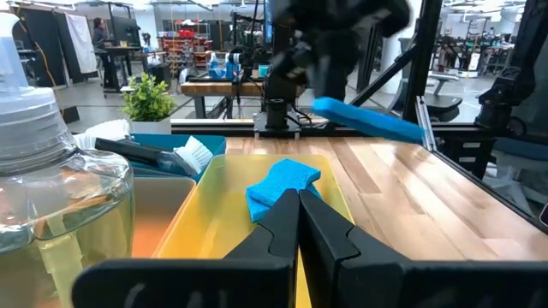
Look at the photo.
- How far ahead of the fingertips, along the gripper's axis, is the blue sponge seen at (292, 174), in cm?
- Looks like 31.4 centimetres.
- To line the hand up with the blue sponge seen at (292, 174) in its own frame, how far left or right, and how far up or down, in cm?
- You'd move 1.5 centimetres to the right and 12.6 centimetres down.
